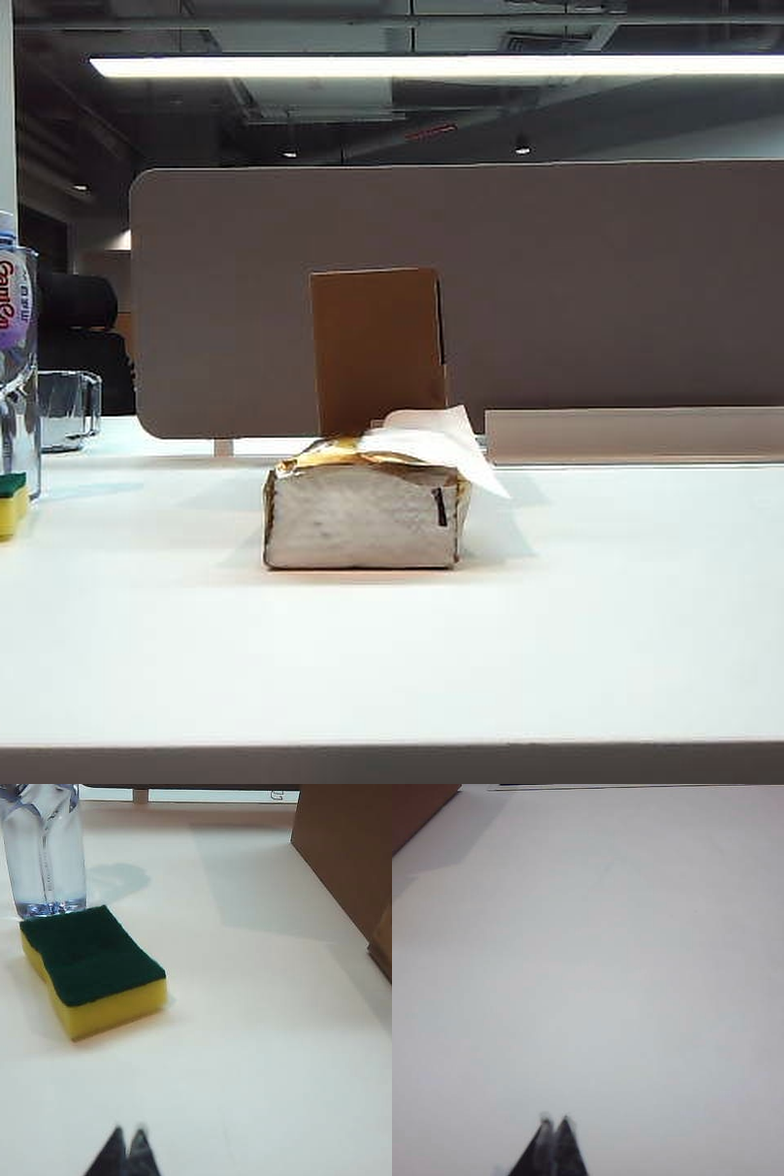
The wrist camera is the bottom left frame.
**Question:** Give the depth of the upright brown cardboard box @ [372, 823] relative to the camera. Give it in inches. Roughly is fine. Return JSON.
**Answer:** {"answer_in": 15}

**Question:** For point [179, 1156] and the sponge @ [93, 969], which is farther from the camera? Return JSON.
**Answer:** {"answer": "sponge @ [93, 969]"}

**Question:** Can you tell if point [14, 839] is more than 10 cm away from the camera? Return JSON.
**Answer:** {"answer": true}

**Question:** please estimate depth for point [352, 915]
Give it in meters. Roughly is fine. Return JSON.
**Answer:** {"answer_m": 0.42}

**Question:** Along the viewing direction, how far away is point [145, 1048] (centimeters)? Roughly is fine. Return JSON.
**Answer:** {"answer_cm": 28}

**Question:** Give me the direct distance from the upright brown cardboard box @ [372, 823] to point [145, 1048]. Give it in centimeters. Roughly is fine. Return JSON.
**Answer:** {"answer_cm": 27}

